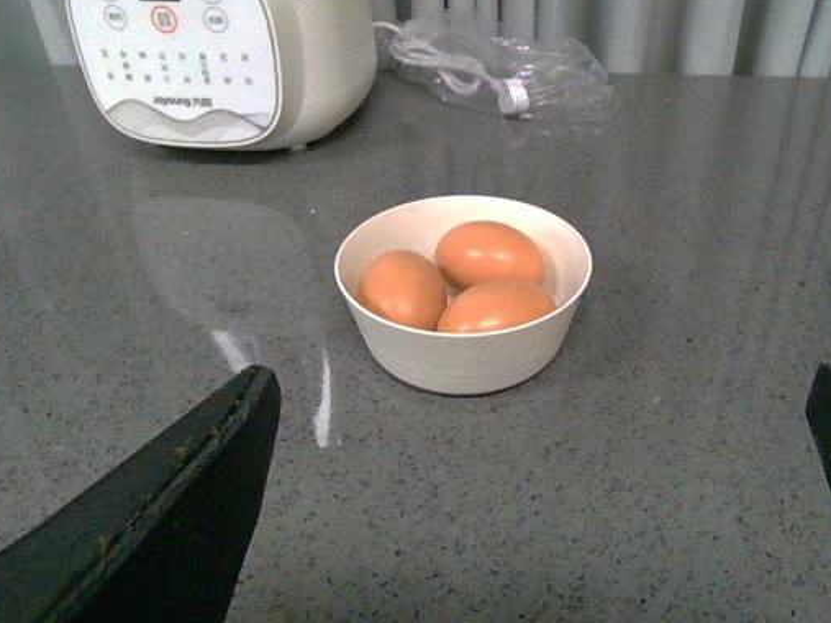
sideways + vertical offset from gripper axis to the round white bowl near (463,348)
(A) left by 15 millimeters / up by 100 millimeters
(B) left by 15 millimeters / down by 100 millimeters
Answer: (B)
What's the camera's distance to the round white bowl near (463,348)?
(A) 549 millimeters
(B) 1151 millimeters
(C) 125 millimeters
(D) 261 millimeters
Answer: (D)
